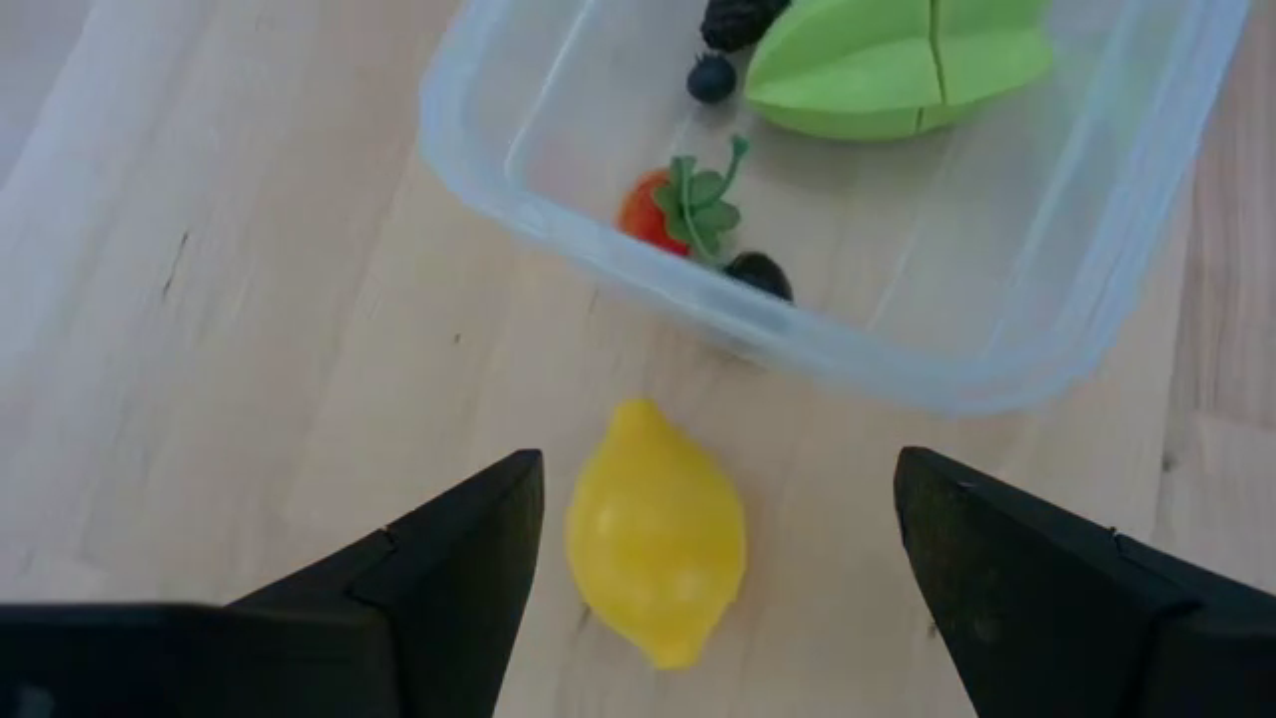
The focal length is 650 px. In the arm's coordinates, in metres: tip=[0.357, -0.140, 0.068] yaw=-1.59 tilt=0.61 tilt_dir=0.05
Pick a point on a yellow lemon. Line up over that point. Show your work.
Yellow lemon: at (658, 511)
Where the gripper would land: (696, 494)
Gap right in the image ≈ -0.009 m
Gap up in the image ≈ -0.004 m
Image right, in the arm's axes = (cos(yaw), sin(yaw)) = (cos(-1.59), sin(-1.59)) = (-0.019, -1.000)
Image up, in the arm's axes = (-sin(yaw), cos(yaw)) = (1.000, -0.019)
Move = gap right * image right + gap up * image up = -0.009 * (-0.019, -1.000) + (-0.004) * (1.000, -0.019) = (-0.004, 0.009) m
Target = tip + move = (0.357, -0.140) + (-0.004, 0.009) = (0.353, -0.131) m
Distance to move = sqrt((-0.004)^2 + 0.009^2) = 0.010 m
Lined up already (within 0.02 m)? 0.010 < 0.02, so yes
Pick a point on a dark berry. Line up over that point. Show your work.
Dark berry: at (710, 80)
Where the gripper would land: (696, 494)
Gap right in the image ≈ 0.007 m
Gap up in the image ≈ 0.123 m
Image right, in the arm's axes = (cos(yaw), sin(yaw)) = (cos(-1.59), sin(-1.59)) = (-0.019, -1.000)
Image up, in the arm's axes = (-sin(yaw), cos(yaw)) = (1.000, -0.019)
Move = gap right * image right + gap up * image up = 0.007 * (-0.019, -1.000) + 0.123 * (1.000, -0.019) = (0.123, -0.009) m
Target = tip + move = (0.357, -0.140) + (0.123, -0.009) = (0.480, -0.149) m
Distance to move = sqrt(0.123^2 + (-0.009)^2) = 0.123 m
Lined up already (within 0.02 m)? 0.123 >= 0.02, so no
